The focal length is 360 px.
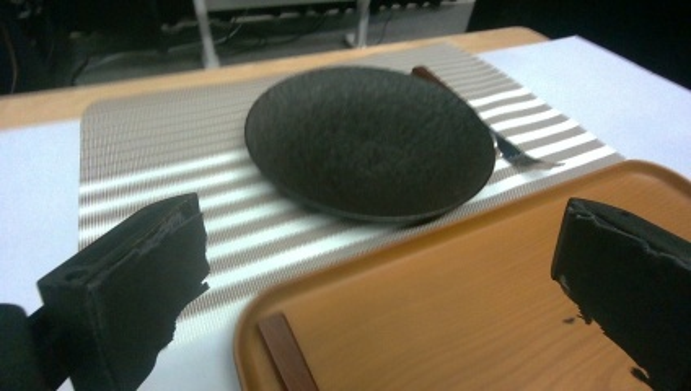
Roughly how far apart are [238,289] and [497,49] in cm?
46.9

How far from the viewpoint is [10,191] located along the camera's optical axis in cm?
25.3

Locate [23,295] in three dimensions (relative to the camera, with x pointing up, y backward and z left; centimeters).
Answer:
(-5.7, -20.1, 18.4)

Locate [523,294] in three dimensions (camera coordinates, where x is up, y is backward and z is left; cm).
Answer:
(-6.2, -22.4, -11.3)

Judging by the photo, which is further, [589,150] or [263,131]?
[589,150]

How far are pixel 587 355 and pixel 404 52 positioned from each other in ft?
1.26

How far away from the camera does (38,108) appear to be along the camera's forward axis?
358mm

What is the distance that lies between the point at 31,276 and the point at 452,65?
1.476 feet

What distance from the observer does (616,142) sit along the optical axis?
35.4 centimetres

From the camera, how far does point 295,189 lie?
9.65 inches

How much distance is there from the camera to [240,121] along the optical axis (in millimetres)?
331

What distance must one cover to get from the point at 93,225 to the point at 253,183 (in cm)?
11.0

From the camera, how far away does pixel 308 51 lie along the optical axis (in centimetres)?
180.5

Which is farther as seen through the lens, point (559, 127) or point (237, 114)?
point (559, 127)

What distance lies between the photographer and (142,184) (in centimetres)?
26.6

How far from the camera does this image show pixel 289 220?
0.25 metres

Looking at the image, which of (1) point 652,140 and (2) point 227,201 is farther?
(1) point 652,140

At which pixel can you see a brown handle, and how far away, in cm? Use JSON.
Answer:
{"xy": [286, 357], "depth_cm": 18.5}
